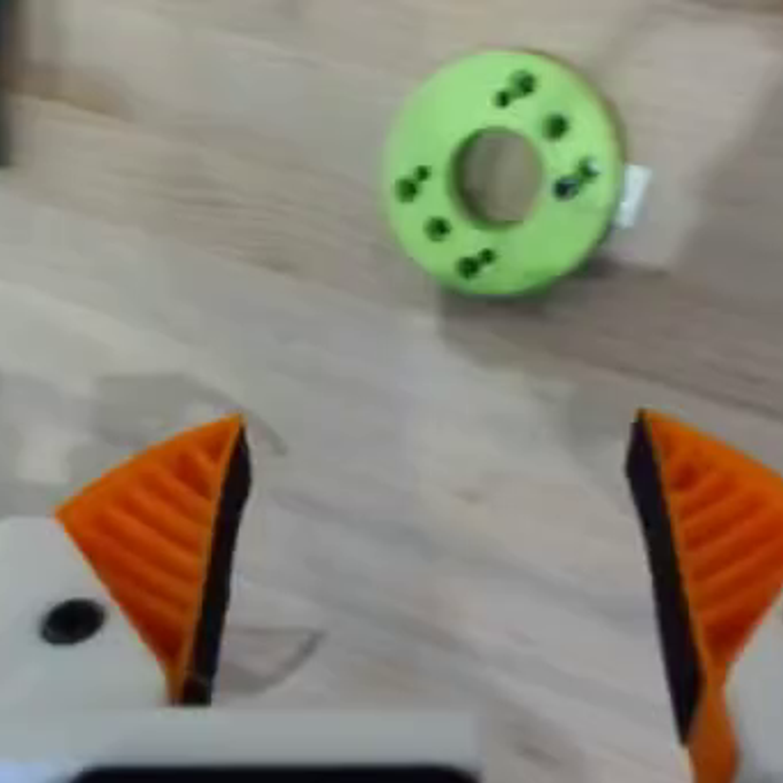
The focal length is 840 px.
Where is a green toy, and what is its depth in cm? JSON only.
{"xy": [501, 90], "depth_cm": 30.2}
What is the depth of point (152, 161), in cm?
37.3
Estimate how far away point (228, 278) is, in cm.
38.0
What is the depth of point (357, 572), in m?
0.411
